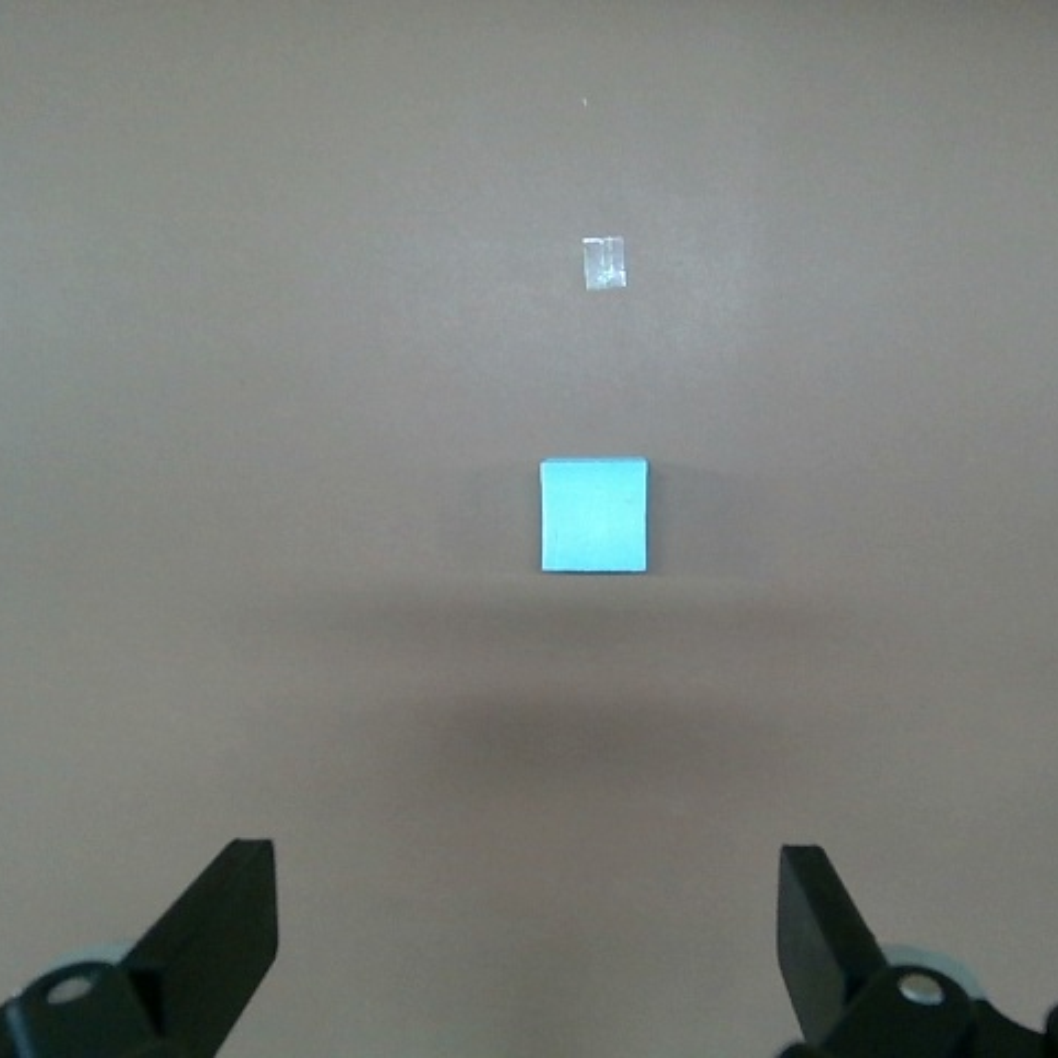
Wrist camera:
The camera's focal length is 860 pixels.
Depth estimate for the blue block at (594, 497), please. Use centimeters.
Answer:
49.3 cm
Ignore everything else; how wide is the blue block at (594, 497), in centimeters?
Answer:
5.9 cm
